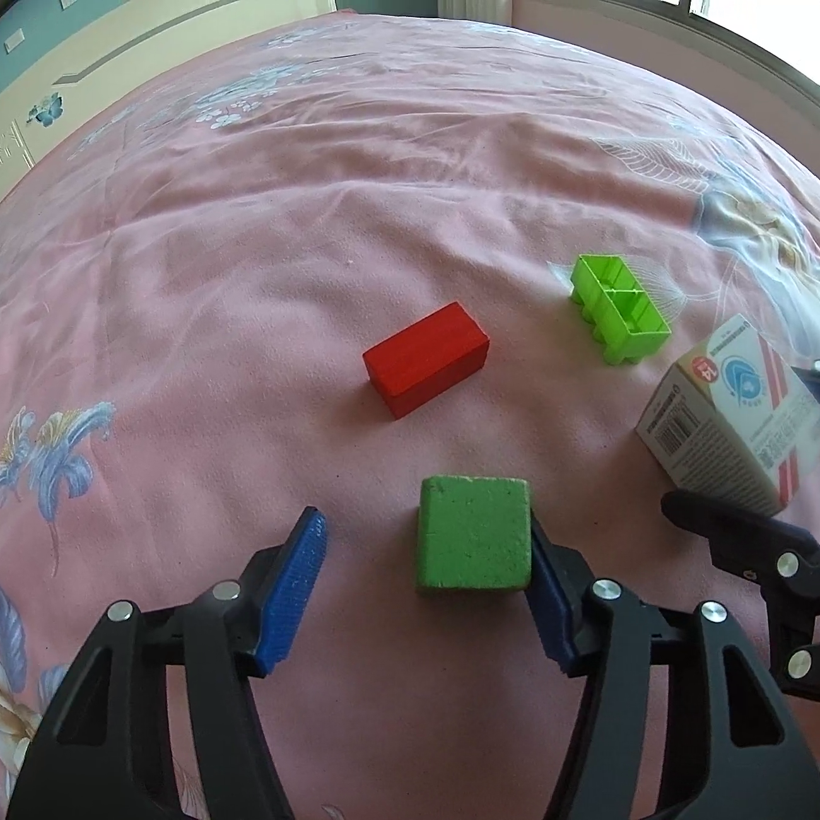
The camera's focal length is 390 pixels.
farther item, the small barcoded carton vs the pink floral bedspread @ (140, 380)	pink floral bedspread
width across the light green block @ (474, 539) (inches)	1.1
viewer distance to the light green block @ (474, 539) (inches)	3.6
